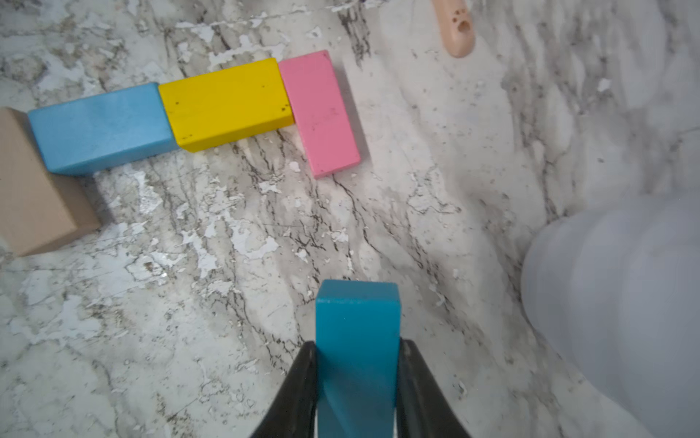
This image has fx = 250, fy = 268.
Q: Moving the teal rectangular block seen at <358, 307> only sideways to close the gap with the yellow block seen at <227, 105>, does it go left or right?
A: Left
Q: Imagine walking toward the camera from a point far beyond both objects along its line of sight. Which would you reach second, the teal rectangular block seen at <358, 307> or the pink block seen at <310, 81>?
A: The teal rectangular block
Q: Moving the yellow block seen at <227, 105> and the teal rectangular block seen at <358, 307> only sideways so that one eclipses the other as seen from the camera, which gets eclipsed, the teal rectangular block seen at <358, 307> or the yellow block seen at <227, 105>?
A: The yellow block
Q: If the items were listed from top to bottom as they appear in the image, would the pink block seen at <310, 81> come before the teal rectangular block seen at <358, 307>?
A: Yes
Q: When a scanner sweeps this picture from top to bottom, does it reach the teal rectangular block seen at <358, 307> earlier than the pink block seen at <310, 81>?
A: No
